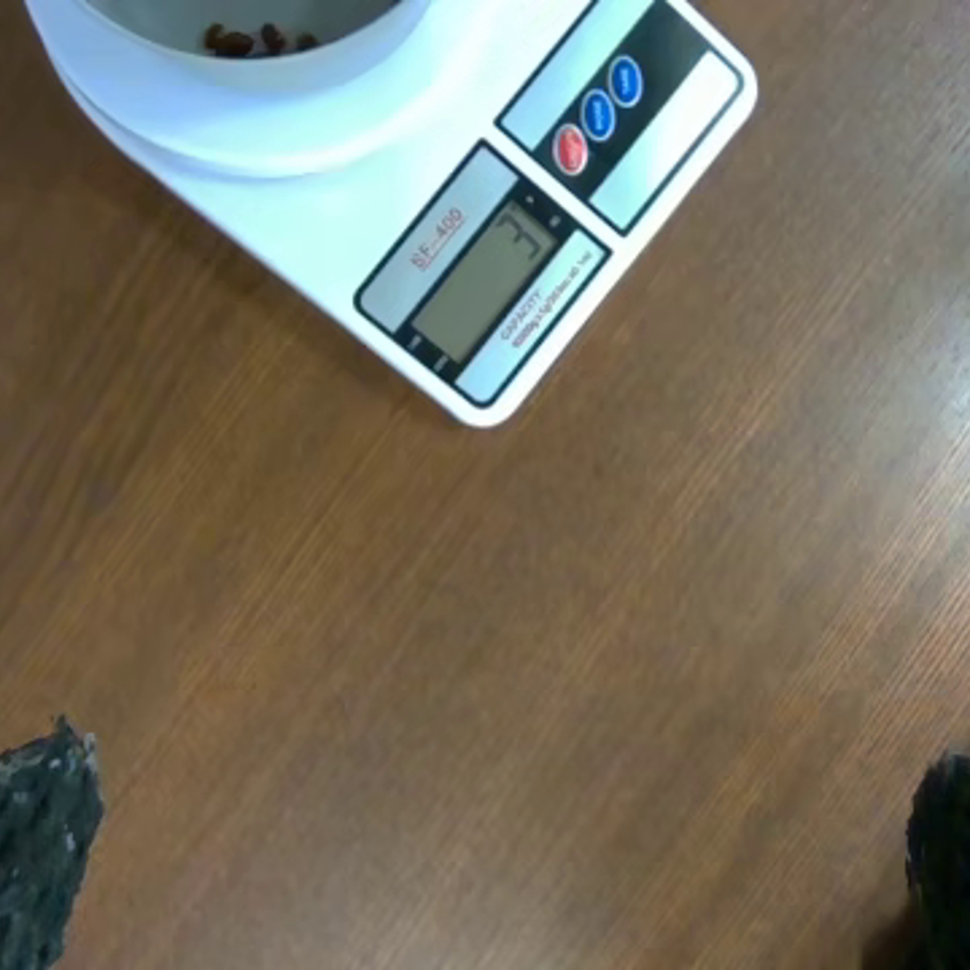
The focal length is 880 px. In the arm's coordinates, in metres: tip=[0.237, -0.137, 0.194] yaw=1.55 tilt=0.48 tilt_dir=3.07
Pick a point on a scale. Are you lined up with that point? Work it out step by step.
Scale: at (448, 163)
Where the gripper would land: (498, 599)
Error right in the picture ≈ -0.018 m
Error up in the picture ≈ 0.141 m
Picture right, in the arm's axes = (cos(yaw), sin(yaw)) = (cos(1.55), sin(1.55)) = (0.021, 1.000)
Picture up, in the arm's axes = (-sin(yaw), cos(yaw)) = (-1.000, 0.021)
Move = error right × picture right + error up × picture up = -0.018 × (0.021, 1.000) + 0.141 × (-1.000, 0.021) = (-0.141, -0.015) m
New position = tip + move = (0.237, -0.137) + (-0.141, -0.015) = (0.096, -0.152) m
Distance to move = √((-0.141)² + (-0.015)²) = 0.142 m
Lined up (within 0.02 m)? 0.142 ≥ 0.02, so no
